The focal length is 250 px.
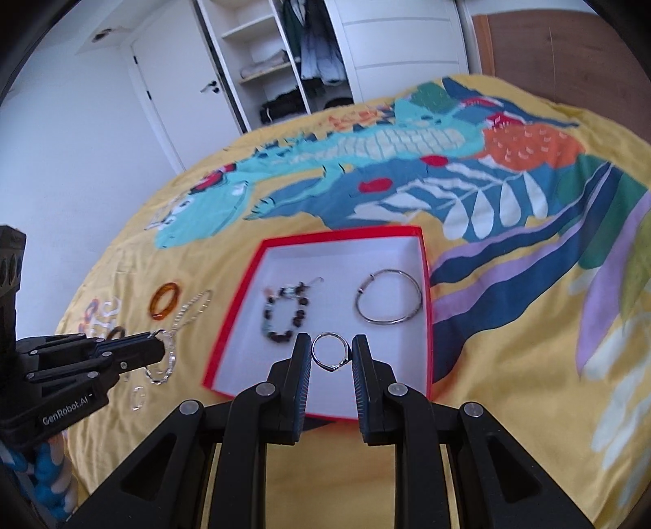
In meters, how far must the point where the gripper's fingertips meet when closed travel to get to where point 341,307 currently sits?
0.14

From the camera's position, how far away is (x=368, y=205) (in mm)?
376

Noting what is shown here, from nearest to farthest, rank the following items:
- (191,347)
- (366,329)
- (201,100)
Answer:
(366,329)
(191,347)
(201,100)

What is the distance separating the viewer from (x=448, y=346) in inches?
7.77

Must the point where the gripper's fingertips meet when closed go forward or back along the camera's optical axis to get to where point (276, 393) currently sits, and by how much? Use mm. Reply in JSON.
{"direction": "back", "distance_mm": 54}

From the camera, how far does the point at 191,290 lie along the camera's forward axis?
361 mm

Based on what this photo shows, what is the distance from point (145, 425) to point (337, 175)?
0.54m

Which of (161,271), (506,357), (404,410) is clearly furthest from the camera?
(161,271)

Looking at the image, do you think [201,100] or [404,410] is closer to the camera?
[404,410]

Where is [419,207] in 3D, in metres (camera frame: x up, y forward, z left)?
(0.097, 0.326, -0.122)

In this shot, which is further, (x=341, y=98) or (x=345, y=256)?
(x=341, y=98)

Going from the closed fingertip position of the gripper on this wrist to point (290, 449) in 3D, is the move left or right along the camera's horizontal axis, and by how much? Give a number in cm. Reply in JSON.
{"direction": "left", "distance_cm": 3.6}

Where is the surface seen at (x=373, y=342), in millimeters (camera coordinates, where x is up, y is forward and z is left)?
(-62, 235, -40)

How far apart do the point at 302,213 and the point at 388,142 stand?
0.32 meters

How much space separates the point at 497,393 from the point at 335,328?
0.17 metres

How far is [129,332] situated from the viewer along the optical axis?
346mm

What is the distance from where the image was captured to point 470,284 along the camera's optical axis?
9.17 inches

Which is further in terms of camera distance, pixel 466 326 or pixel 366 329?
pixel 366 329

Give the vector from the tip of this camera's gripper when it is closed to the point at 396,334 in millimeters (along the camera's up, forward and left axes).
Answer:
(-18, 104, -61)

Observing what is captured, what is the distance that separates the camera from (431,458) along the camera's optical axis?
0.155 ft

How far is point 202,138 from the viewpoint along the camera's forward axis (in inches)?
68.49

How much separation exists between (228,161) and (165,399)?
85.1cm

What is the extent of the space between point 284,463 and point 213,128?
7.370ft

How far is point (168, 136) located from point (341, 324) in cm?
258.7

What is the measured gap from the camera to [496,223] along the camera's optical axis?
0.900ft

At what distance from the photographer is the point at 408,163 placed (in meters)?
0.43

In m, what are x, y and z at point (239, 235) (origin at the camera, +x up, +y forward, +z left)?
(0.075, 0.423, 0.163)
